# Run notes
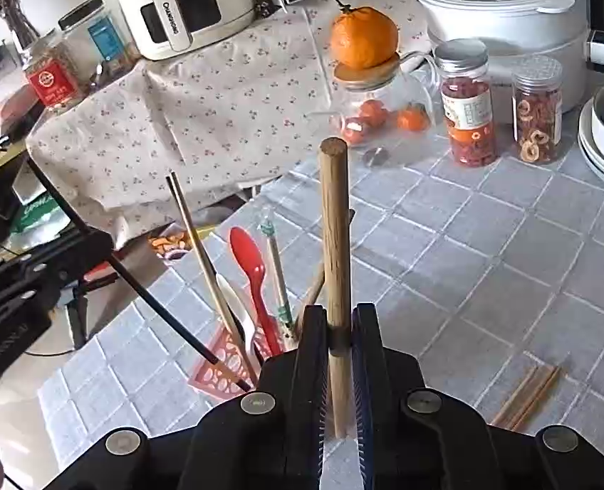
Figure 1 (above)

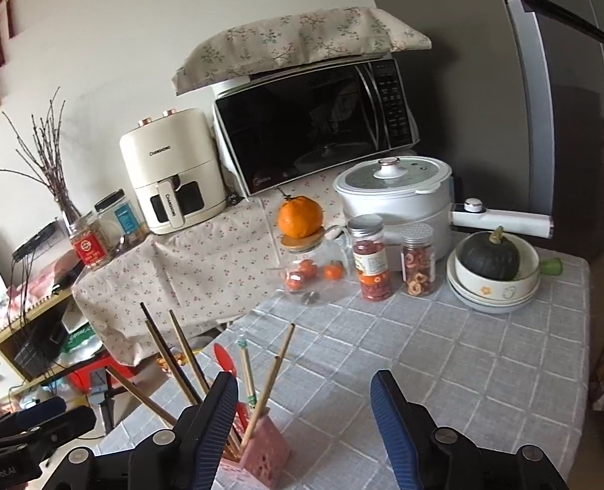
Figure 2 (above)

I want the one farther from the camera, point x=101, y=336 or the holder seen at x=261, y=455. Point x=101, y=336 is further away.
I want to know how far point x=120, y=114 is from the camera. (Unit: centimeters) About 79.7 cm from the camera.
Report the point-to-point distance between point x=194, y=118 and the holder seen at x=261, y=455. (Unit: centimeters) Straight line: 71.1 cm.
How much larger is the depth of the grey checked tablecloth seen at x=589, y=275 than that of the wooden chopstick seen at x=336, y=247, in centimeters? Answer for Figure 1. 23.9 cm more distance.
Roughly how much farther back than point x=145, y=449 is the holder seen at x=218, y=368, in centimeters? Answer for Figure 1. Approximately 26.4 cm.
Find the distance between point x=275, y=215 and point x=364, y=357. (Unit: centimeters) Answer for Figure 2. approx 43.6 cm
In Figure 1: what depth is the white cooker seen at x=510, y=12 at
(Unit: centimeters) 37.6 cm from the camera.
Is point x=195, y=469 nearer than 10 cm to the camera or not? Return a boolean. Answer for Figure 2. true
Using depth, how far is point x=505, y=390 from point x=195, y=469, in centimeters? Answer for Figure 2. It comes to 39.9 cm.
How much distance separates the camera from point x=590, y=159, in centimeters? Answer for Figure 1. The depth is 39.9 cm.
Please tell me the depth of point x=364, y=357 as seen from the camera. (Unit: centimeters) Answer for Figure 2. Close to 43.0 cm.
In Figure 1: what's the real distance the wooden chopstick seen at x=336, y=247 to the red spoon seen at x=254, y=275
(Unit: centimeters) Looks like 21.7 cm.
